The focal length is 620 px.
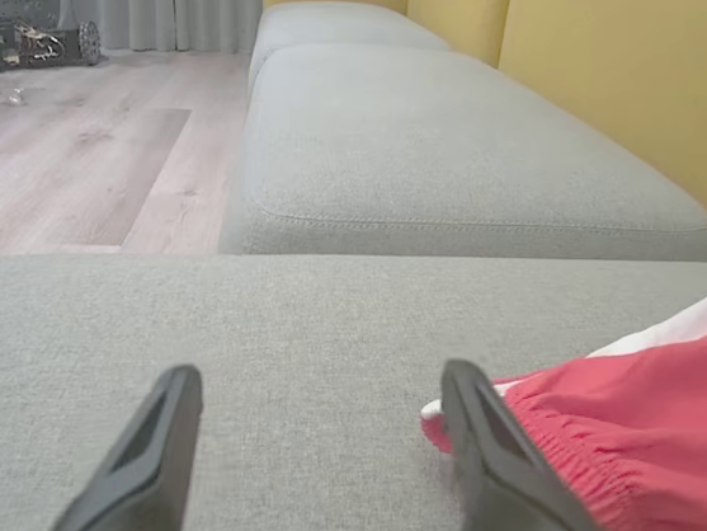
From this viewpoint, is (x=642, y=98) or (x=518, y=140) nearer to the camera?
(x=518, y=140)

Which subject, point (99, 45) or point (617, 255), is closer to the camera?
point (617, 255)

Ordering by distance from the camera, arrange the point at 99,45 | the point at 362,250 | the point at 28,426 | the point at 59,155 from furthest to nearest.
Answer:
the point at 99,45
the point at 59,155
the point at 362,250
the point at 28,426

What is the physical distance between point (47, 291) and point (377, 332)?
0.219m

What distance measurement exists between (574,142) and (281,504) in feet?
2.431

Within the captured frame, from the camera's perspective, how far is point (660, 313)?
40.3 cm

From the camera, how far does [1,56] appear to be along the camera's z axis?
9.296 ft

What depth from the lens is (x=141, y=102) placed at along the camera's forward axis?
242.5 cm

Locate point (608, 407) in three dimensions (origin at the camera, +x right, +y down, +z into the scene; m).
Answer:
(0.100, 0.056, 0.245)

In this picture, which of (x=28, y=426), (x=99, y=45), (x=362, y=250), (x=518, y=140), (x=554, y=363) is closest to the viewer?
(x=28, y=426)

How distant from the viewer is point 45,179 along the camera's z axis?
1610 mm

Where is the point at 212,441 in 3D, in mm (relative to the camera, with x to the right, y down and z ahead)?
(-63, 79, 270)

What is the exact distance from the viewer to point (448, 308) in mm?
395

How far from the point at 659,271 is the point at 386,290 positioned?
0.219m

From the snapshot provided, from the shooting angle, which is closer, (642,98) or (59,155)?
(642,98)

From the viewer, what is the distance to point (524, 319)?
38.6 cm

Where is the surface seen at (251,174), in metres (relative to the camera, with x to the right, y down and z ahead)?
(-0.121, -0.106, 0.742)

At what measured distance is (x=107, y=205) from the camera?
148.6 cm

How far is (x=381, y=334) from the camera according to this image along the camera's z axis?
0.358 metres

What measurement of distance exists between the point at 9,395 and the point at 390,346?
0.656 feet

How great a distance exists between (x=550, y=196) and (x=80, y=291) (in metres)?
0.501

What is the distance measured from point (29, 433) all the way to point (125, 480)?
23.5 cm

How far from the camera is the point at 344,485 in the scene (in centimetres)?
25.1
